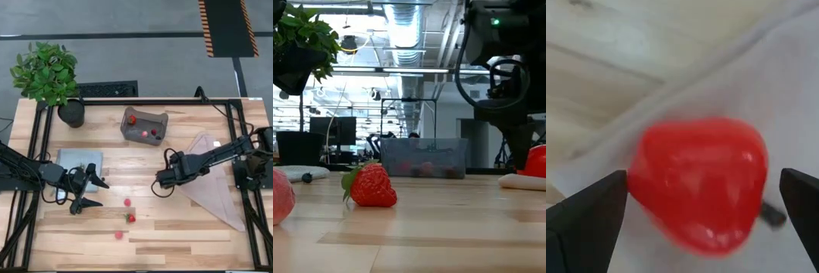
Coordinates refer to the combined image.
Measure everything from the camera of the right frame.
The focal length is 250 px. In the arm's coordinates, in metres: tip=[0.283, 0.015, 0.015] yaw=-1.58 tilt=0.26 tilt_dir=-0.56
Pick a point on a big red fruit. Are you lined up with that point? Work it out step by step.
Big red fruit: pixel (698, 182)
Where the gripper would land: (704, 177)
Error right in the picture ≈ -0.005 m
Error up in the picture ≈ 0.002 m
Picture right, in the arm's axes = (cos(yaw), sin(yaw)) = (cos(-1.58), sin(-1.58)) = (-0.009, -1.000)
Picture up, in the arm's axes = (-sin(yaw), cos(yaw)) = (1.000, -0.009)
Move = error right × picture right + error up × picture up = -0.005 × (-0.009, -1.000) + 0.002 × (1.000, -0.009) = (0.002, 0.005) m
Target = tip + move = (0.283, 0.015) + (0.002, 0.005) = (0.285, 0.020) m
Length of the move = √(0.002² + 0.005²) = 0.005 m
Lined up (within 0.02 m)? 0.005 < 0.02, so yes
